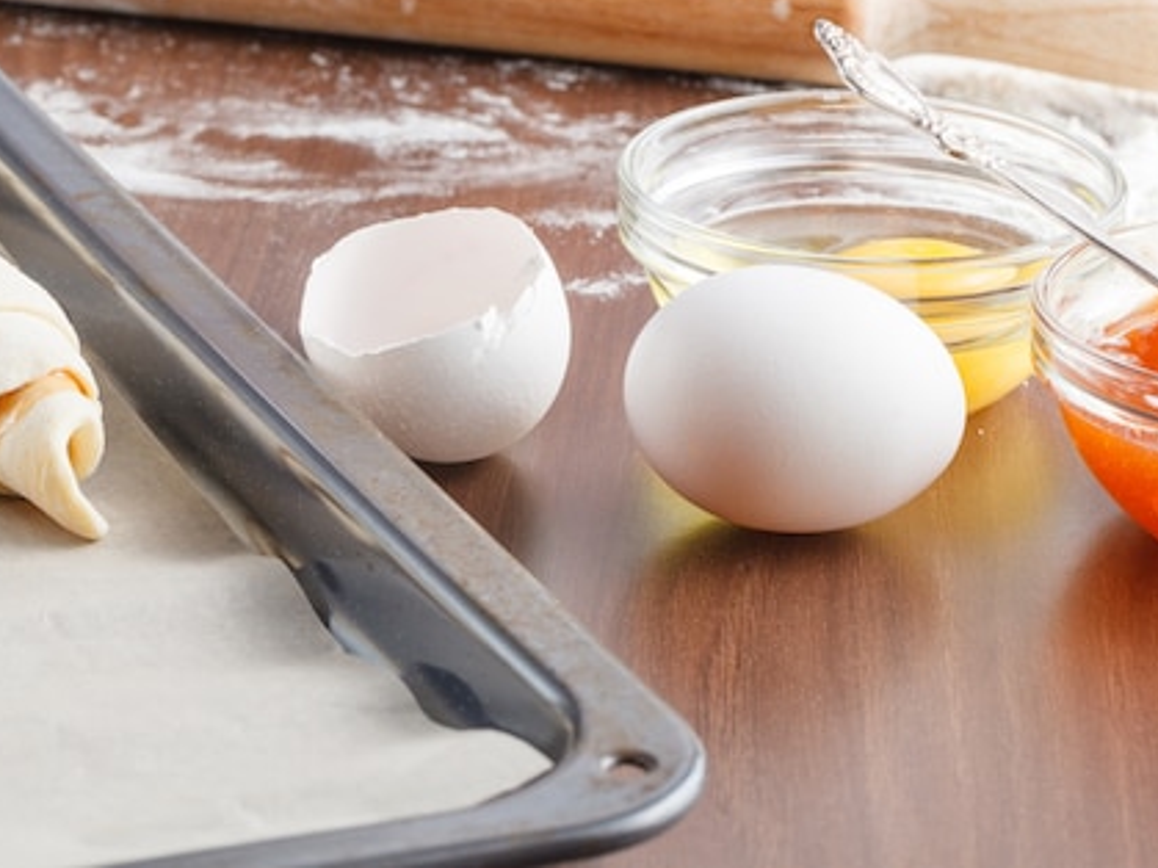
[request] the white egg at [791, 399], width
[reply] roughly 44 mm
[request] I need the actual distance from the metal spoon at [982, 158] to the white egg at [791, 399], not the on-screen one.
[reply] roughly 74 mm
